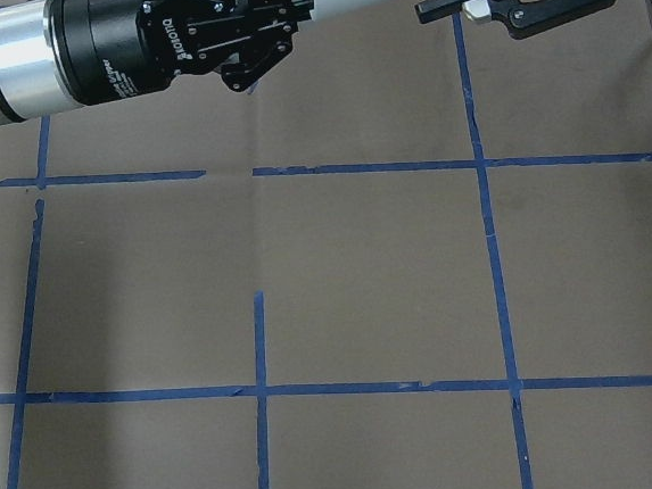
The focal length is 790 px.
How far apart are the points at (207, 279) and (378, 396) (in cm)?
20.9
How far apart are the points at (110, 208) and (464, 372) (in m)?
0.406
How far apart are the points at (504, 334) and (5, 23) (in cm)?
56.8
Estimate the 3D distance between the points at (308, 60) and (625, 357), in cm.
46.3
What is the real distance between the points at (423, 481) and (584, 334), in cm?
22.0
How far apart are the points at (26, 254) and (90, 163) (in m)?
0.124
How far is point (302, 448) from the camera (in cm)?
76.4
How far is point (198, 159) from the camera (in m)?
0.898
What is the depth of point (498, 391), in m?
0.773
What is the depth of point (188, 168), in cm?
89.5
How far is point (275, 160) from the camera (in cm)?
89.1
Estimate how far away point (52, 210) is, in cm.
87.7
